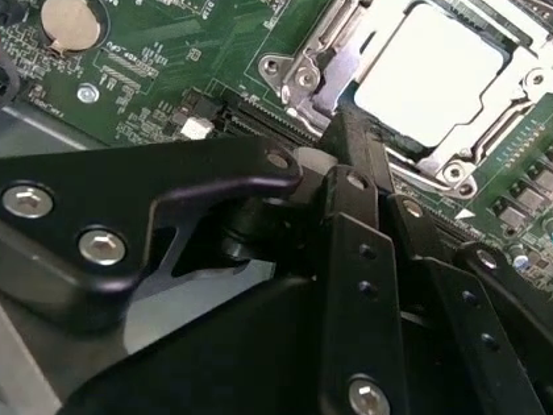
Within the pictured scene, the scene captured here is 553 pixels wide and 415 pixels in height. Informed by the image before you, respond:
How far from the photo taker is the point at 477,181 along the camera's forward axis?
212mm

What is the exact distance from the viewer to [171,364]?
6.6 cm

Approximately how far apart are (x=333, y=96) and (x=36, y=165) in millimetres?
127

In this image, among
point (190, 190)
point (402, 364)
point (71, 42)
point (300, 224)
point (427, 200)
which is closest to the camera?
point (402, 364)

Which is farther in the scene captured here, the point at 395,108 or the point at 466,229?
the point at 466,229

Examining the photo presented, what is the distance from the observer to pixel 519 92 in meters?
0.188

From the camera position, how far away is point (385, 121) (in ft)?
0.627

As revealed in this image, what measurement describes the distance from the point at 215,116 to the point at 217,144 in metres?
0.083

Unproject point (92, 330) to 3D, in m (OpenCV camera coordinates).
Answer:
(-0.024, 0.016, 0.072)

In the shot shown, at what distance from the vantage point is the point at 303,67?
7.25 inches

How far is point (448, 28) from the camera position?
17.0 cm

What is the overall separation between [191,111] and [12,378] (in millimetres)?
143

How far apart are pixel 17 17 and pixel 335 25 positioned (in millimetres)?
111

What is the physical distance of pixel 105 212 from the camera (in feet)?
0.255

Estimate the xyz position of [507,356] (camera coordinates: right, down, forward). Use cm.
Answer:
(3.6, 2.3, 8.1)

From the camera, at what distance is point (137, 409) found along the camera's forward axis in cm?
6.0

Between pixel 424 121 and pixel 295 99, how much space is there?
49mm

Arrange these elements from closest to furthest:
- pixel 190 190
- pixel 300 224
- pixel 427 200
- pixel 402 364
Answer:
pixel 402 364
pixel 190 190
pixel 300 224
pixel 427 200

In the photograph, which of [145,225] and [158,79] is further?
[158,79]

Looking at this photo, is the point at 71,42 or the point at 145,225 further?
the point at 71,42

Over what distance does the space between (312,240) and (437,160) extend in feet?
0.373

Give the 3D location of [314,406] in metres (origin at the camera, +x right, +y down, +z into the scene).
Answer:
(0.005, 0.023, 0.062)

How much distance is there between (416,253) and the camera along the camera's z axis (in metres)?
0.105
